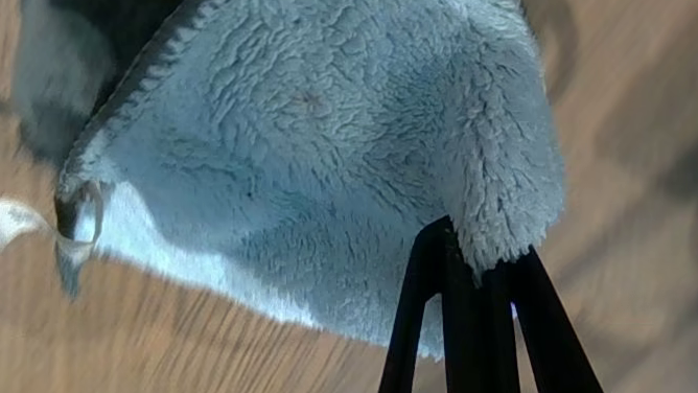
the surface at (12, 302) or the surface at (333, 214) in front ... the surface at (333, 214)
depth to the surface at (636, 272) ... 0.310 metres
nearer of the surface at (123, 269) and the surface at (24, 69) ... the surface at (24, 69)
the surface at (4, 363) observed depth ... 0.285 metres
